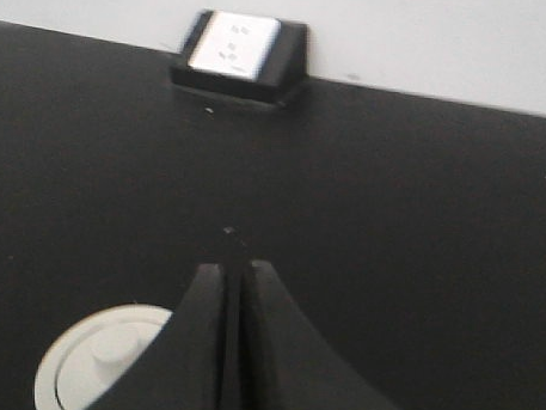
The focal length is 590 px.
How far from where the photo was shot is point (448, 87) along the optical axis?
0.663 m

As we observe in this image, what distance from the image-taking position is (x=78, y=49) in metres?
0.809

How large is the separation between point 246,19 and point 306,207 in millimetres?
295

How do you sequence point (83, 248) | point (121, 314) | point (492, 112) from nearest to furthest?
point (121, 314) < point (83, 248) < point (492, 112)

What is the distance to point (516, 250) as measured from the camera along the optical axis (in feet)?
1.542

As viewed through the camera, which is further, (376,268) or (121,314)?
(376,268)

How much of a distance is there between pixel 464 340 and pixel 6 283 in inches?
12.95

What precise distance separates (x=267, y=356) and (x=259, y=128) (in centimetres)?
54.8

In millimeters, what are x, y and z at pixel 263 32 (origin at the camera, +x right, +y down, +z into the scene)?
(-11, -203, 680)

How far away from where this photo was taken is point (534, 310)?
1.385 feet

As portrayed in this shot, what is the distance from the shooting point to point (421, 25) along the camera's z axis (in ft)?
2.084

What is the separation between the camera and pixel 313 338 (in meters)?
0.089

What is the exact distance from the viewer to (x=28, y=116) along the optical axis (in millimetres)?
653

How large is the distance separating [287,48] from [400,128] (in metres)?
0.162

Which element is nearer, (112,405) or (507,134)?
(112,405)

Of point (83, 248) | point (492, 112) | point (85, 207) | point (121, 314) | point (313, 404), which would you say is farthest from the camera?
point (492, 112)

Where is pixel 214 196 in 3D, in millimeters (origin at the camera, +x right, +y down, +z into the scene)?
(-53, -8, 528)

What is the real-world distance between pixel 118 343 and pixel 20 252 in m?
0.240

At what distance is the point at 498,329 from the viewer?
409 millimetres

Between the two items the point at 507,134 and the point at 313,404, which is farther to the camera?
the point at 507,134

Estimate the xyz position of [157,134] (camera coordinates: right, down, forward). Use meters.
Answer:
(-0.124, -0.075, 0.617)

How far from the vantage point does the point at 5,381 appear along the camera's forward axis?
0.375m
